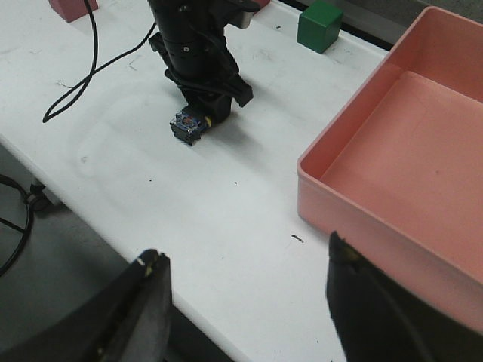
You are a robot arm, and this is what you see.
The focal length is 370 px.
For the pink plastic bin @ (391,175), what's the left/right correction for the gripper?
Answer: 18.0 centimetres to the right
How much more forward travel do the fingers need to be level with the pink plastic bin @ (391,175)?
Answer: Around 32.9 centimetres
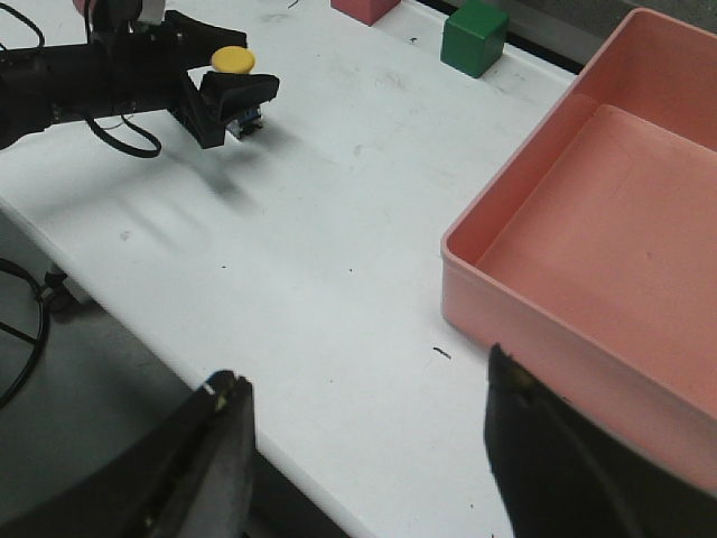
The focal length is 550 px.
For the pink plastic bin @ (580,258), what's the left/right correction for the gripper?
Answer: 18.1 centimetres to the right
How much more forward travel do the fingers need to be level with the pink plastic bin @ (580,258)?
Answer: Around 33.2 centimetres
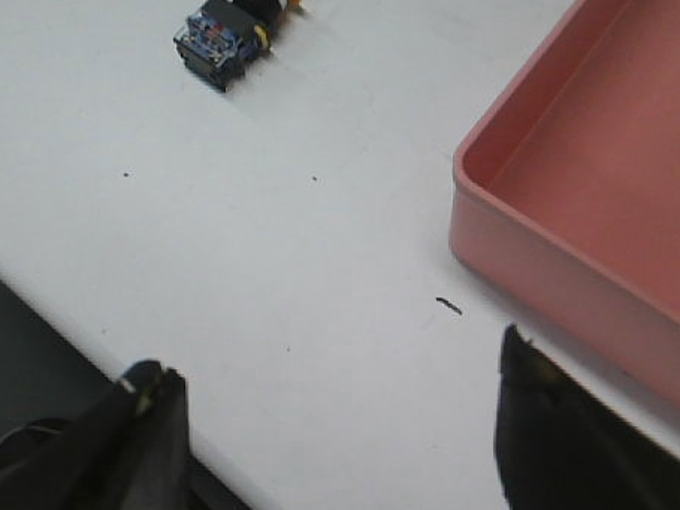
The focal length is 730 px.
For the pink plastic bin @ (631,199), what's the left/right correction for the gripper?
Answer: 16.1 centimetres to the right
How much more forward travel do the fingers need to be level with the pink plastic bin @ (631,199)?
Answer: Around 27.7 centimetres
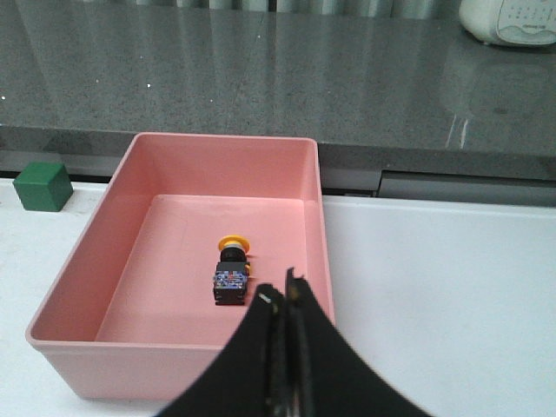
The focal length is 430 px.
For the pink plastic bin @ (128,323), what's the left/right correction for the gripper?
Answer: 16.0 centimetres to the left
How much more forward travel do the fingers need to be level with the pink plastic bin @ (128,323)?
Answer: Around 27.8 centimetres
